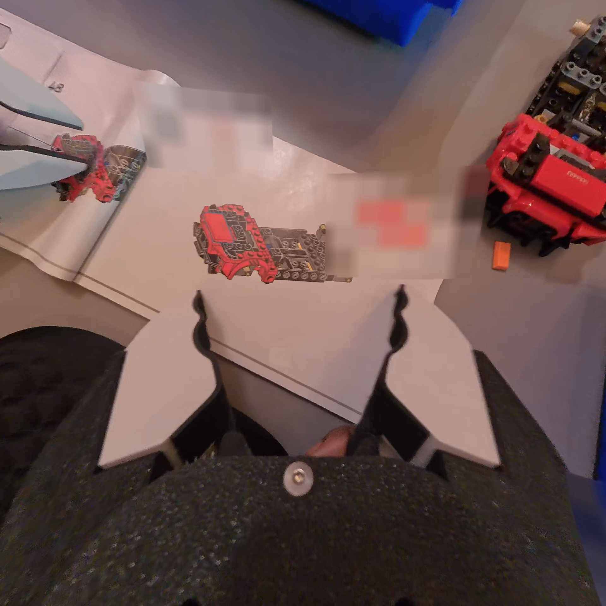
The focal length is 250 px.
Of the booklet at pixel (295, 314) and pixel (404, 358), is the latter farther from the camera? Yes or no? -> No.
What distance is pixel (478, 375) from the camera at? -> 7.5 cm.
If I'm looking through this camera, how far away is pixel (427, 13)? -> 16.2 cm.
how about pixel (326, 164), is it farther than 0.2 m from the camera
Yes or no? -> No.
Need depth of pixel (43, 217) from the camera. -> 14.6 cm.
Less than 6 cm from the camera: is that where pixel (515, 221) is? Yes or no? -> No.
